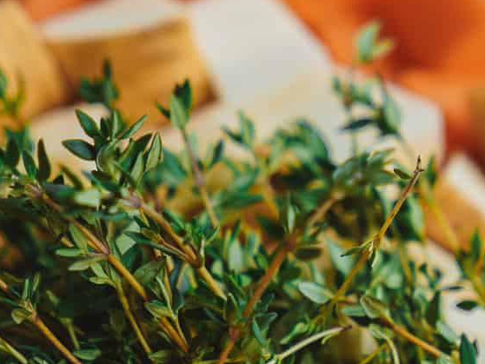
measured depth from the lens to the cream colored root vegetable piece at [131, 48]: 26 centimeters
